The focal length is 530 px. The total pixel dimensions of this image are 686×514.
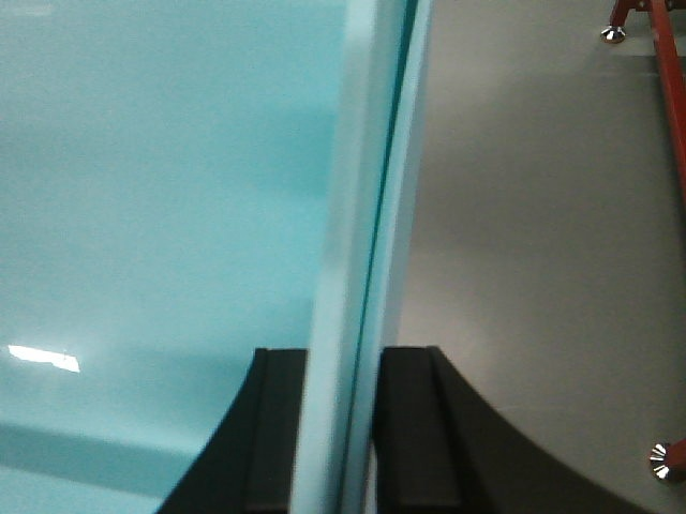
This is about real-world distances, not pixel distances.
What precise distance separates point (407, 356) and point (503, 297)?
1299mm

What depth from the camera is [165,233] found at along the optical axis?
22.1 cm

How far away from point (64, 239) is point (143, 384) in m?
0.070

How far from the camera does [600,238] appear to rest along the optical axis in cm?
139.3

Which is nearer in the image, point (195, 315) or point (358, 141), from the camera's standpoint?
point (358, 141)

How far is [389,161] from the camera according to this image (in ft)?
0.425

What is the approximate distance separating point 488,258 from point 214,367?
4.137 feet

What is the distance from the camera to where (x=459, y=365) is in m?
1.242

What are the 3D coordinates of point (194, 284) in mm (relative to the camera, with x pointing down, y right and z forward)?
(19, -61, 219)

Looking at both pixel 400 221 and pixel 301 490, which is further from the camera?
pixel 400 221

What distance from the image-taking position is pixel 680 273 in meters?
1.144

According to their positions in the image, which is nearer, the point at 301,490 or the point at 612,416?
the point at 301,490

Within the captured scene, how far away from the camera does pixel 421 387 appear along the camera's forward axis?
0.331ft

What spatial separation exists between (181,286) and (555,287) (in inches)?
50.17

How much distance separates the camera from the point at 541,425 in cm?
119.0

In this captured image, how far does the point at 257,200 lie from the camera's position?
0.222 metres

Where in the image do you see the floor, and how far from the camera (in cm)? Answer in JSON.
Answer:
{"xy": [536, 214], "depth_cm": 144.7}

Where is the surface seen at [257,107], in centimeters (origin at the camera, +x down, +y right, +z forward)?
(-5.7, -3.6, 22.7)
